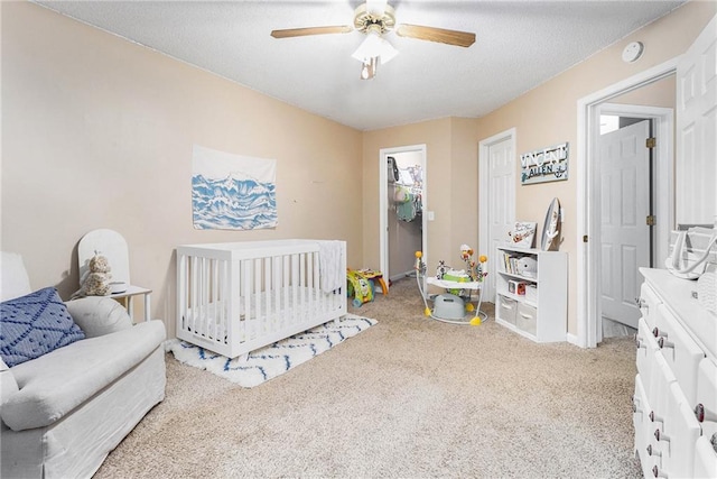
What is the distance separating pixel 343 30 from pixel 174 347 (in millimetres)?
2439

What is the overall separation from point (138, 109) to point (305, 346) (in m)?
2.14

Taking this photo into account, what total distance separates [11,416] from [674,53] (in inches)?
138

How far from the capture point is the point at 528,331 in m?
2.69

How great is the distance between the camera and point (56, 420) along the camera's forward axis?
1.09 meters

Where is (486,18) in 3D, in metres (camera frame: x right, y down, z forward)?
(0.79, -1.36, 1.93)

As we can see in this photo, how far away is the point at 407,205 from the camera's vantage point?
17.1 ft

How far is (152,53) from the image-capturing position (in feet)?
7.64

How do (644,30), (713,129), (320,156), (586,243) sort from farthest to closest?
(320,156) → (586,243) → (644,30) → (713,129)

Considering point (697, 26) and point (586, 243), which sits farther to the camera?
point (586, 243)

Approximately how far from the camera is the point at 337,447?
1378 millimetres

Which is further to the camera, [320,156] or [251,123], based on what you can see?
[320,156]

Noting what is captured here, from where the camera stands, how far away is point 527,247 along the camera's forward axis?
9.48 feet

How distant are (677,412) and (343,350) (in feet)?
6.40

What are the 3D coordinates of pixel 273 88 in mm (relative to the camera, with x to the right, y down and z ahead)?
(-807, -1444, 2988)

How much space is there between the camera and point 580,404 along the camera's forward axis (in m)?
1.68

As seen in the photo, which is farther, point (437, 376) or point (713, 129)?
point (437, 376)

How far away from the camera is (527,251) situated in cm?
272

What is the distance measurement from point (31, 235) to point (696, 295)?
3026 mm

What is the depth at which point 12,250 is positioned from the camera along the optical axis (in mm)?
1757

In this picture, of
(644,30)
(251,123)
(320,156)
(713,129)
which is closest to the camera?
(713,129)

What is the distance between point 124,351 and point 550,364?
2.53 m

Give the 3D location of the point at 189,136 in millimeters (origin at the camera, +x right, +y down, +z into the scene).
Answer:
(-1385, -847, 2572)
